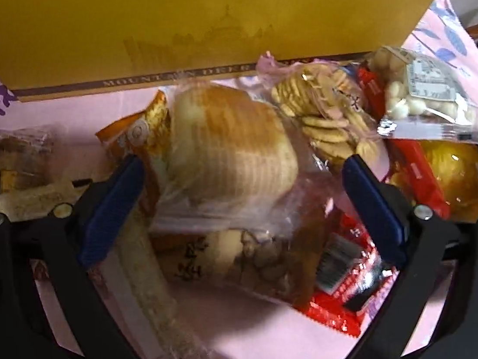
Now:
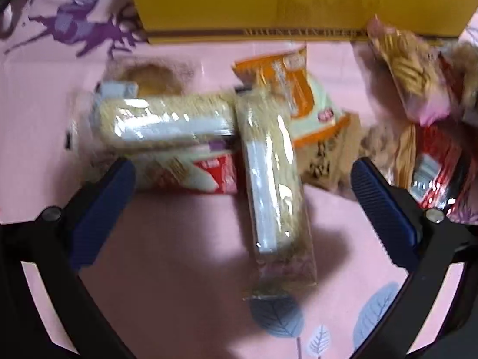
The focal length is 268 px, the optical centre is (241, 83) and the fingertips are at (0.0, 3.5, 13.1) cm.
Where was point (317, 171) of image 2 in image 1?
[187, 276]
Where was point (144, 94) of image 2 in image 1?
[5, 182]
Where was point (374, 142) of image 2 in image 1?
[259, 240]
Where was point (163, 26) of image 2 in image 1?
[26, 86]
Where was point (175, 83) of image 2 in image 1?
[35, 162]
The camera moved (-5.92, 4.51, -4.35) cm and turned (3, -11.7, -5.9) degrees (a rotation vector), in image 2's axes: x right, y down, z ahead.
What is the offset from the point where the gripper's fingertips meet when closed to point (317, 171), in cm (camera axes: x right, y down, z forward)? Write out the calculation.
In image 1: (187, 276)
Lens distortion: too large to triangulate
Estimated depth ≈ 14.7 cm
Right of the camera ≈ 4.5 cm
Down from the camera ≈ 5.2 cm
Offset = (right, down, depth) - fingertips = (4.5, 5.2, 14.7) - (0.0, 3.5, 13.1) = (4.5, 1.7, 1.6) cm
If I closed now, would that point be between the fingertips? no
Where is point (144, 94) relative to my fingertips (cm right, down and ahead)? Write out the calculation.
In image 1: (5, 182)
Lens distortion: too large to triangulate
Estimated depth ≈ 17.6 cm
Right of the camera ≈ -6.7 cm
Down from the camera ≈ 0.8 cm
Offset = (right, down, depth) - fingertips = (-6.7, 0.8, 17.6) - (0.0, 3.5, 13.1) = (-6.7, -2.7, 4.5) cm
If I closed now, would that point be between the fingertips? no
